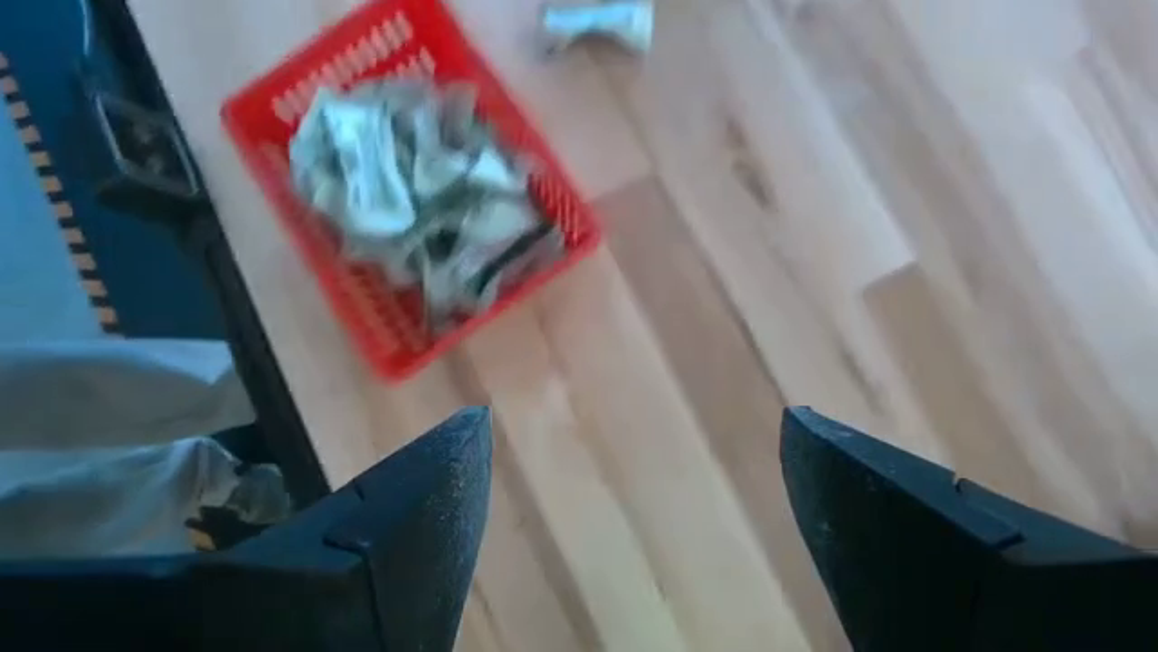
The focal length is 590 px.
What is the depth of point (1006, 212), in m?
0.285
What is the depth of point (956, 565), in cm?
6.3
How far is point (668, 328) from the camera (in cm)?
29.3
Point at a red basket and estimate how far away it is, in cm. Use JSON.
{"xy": [400, 37], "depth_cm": 28.0}
